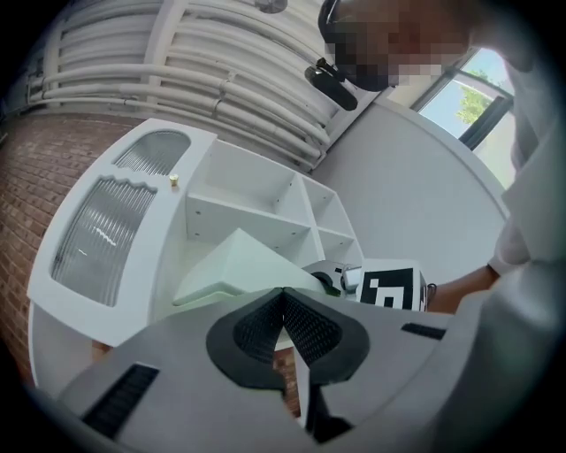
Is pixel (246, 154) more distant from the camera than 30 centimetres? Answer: Yes.
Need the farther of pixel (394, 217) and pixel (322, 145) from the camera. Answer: pixel (322, 145)
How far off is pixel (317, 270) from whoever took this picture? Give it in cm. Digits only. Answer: 20.1
